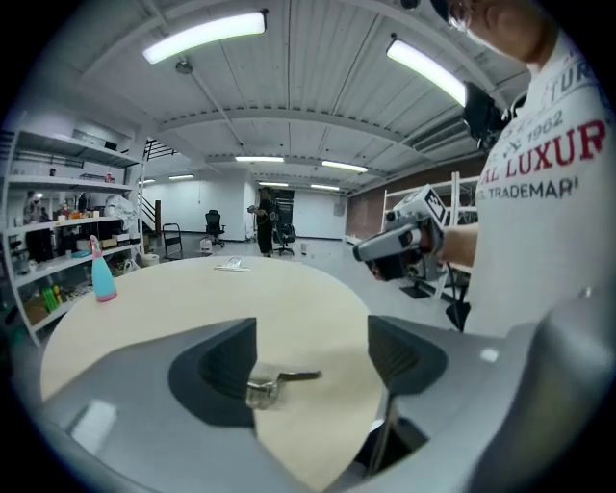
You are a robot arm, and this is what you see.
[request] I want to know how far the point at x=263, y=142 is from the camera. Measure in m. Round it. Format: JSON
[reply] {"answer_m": 3.0}
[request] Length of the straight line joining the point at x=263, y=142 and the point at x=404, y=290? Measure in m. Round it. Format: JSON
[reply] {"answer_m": 4.4}
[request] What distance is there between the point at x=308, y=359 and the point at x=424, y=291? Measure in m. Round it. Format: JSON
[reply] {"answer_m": 2.7}
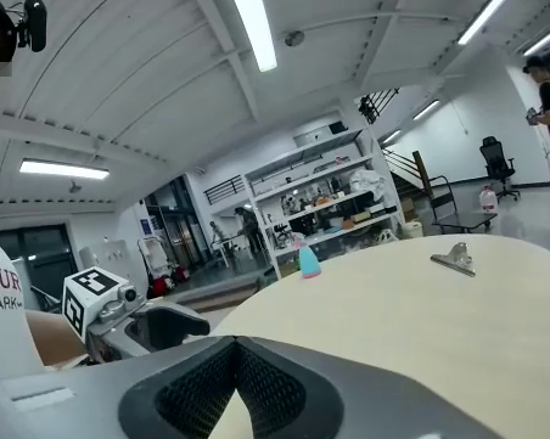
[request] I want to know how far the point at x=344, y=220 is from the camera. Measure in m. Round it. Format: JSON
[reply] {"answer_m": 2.8}
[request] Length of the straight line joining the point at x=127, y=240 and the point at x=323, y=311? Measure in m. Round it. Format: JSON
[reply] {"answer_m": 4.7}
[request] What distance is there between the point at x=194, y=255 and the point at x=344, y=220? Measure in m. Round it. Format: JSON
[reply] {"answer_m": 4.2}
